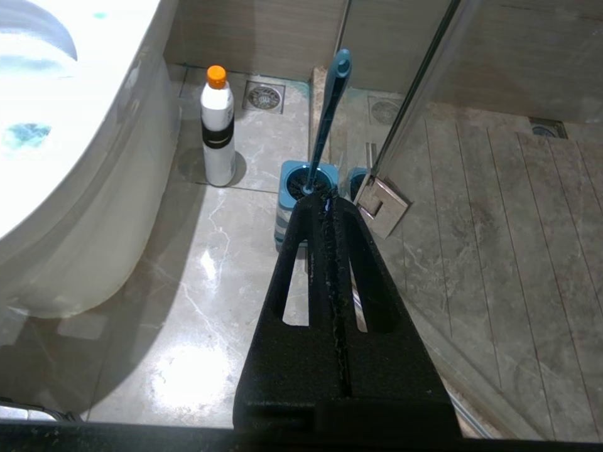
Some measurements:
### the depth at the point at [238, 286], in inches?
30.7in

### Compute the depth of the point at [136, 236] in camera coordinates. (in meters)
0.730m

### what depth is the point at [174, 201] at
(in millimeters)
829mm

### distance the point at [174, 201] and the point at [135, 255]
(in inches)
5.7in

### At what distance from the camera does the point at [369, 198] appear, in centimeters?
56.9cm

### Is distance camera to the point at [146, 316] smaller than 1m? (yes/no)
yes

